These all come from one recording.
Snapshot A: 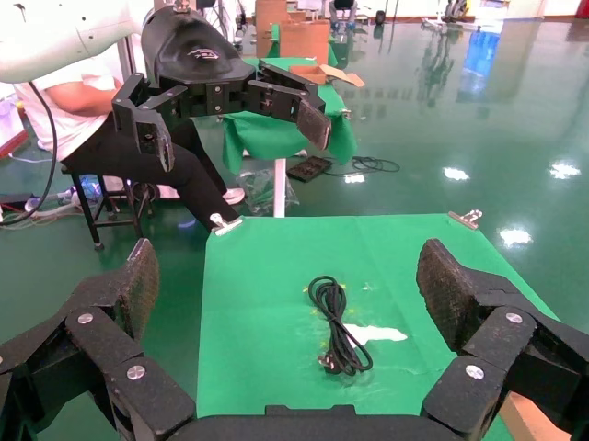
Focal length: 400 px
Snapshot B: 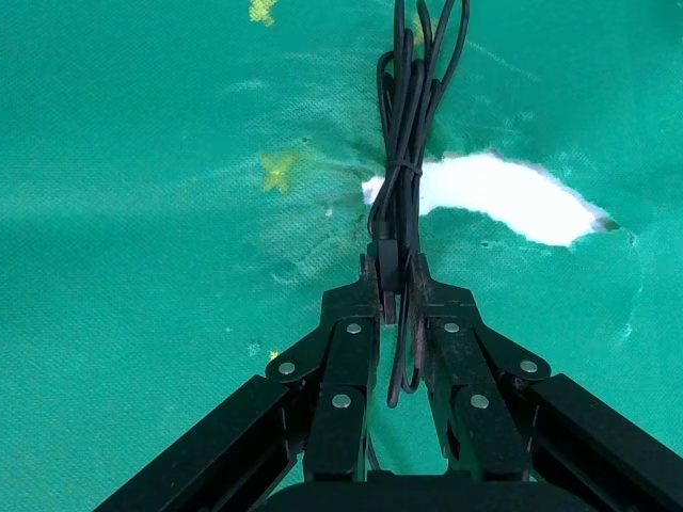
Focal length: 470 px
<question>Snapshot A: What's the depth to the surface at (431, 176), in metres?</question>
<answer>2.73</answer>
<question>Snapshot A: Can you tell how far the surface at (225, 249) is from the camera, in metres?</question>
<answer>0.84</answer>
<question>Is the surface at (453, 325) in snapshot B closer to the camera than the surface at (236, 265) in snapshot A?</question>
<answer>Yes</answer>
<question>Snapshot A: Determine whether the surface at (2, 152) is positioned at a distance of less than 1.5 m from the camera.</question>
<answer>No</answer>
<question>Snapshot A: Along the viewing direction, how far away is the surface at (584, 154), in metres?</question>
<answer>3.07</answer>
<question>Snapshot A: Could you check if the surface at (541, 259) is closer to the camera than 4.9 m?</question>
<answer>Yes</answer>
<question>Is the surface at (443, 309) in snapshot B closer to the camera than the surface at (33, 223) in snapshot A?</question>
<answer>Yes</answer>
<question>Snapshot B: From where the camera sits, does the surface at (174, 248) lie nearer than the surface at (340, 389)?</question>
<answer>No</answer>
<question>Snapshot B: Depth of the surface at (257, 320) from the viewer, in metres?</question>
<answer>0.19</answer>
